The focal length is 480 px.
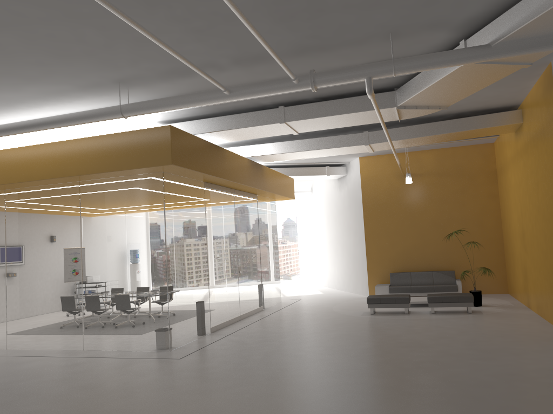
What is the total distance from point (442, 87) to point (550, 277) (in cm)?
434

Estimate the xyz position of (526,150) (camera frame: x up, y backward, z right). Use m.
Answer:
(1.19, -10.07, 5.25)

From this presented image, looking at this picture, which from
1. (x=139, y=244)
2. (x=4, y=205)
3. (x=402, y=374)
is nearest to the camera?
(x=402, y=374)

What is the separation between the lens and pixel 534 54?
629 cm

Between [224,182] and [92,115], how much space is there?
3721mm

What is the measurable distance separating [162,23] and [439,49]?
12.9ft

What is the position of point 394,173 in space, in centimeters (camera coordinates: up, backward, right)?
(107, -1519, 374)

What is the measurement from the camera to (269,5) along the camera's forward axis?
17.7 feet

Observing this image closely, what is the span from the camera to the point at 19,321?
9.68m

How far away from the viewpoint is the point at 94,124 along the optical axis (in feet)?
32.4

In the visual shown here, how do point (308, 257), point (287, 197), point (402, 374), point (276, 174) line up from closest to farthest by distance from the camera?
point (402, 374) → point (276, 174) → point (287, 197) → point (308, 257)

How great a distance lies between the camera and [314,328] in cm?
1012

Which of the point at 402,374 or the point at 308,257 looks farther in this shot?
the point at 308,257

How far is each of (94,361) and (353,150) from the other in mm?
7376

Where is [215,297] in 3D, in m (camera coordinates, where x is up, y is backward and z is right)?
(-2.02, -10.65, -1.35)

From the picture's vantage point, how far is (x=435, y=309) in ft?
38.6

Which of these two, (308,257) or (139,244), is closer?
(139,244)

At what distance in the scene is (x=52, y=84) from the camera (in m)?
7.47

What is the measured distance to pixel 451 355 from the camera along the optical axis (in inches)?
283

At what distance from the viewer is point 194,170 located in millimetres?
9045

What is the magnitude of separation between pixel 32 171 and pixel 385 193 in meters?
10.2

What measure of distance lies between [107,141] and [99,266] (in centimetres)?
240

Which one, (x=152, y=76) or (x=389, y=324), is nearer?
(x=152, y=76)
